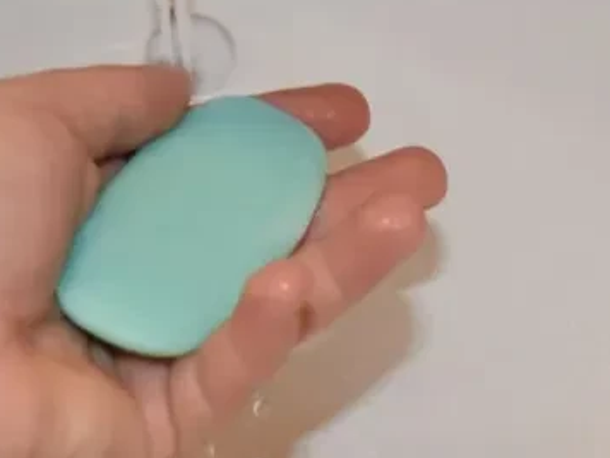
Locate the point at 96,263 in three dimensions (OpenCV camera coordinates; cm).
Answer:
(-5, 1, 42)

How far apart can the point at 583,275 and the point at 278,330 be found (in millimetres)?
149

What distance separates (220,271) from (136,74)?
66 millimetres

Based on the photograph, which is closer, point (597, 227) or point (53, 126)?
point (53, 126)

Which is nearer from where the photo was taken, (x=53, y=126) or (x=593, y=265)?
(x=53, y=126)

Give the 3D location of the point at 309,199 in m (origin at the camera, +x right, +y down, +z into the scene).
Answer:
(0.00, -0.01, 0.44)

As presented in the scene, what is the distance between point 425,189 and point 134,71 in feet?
0.29

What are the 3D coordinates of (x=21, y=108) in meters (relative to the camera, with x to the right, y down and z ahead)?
(-0.08, -0.03, 0.43)

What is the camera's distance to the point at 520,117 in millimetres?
511

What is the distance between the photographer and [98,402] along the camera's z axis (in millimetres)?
429

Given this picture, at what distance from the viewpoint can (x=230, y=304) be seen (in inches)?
16.6

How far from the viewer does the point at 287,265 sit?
1.33ft

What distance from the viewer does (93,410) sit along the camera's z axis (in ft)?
1.40

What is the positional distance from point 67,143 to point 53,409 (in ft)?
0.24

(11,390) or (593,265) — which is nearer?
(11,390)

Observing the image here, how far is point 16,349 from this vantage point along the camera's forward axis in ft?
1.41

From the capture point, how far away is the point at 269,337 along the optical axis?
408 mm

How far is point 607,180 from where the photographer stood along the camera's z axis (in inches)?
20.0

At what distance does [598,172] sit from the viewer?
0.51 m

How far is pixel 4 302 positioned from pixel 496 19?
18 cm

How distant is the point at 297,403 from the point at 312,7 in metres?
0.14
